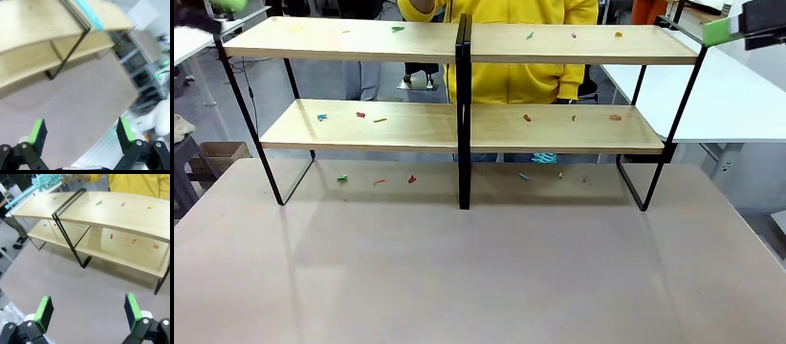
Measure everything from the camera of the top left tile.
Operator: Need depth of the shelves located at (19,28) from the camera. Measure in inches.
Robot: 10.3 in.
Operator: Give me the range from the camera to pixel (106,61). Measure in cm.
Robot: 93.1 cm.
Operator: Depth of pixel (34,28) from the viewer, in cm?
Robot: 28.5 cm.
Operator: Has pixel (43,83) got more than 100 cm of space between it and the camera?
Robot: Nope.
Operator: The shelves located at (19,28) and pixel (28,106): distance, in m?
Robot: 0.363 m.
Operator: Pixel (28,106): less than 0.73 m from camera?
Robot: Yep.
